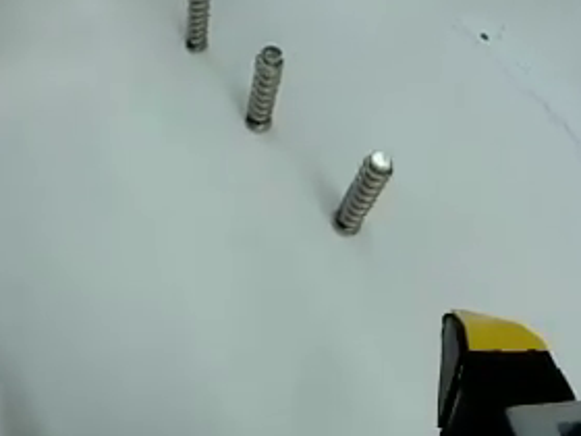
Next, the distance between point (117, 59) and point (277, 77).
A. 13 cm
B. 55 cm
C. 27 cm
A.

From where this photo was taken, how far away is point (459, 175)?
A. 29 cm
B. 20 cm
A.

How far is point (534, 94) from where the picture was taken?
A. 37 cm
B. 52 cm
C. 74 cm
A.

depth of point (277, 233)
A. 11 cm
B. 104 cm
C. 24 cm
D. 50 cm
C.

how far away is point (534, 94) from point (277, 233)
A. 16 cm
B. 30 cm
B.

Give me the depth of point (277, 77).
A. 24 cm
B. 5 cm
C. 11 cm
A.

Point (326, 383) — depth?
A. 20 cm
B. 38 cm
A.

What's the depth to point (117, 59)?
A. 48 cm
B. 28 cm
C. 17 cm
B.

